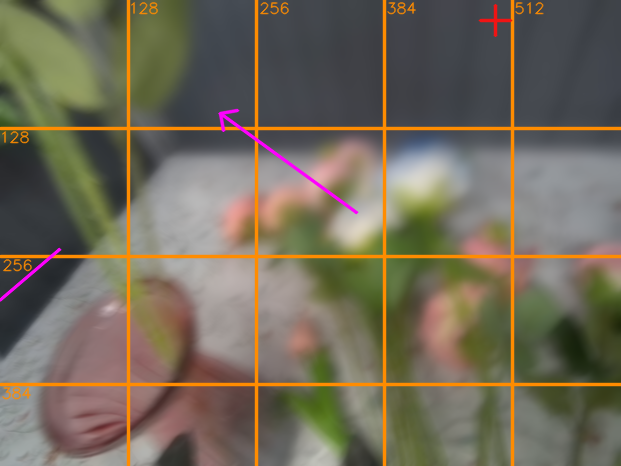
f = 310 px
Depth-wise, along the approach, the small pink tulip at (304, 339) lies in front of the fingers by 0.218 m.
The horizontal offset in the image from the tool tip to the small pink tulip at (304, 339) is 0.043 m right.
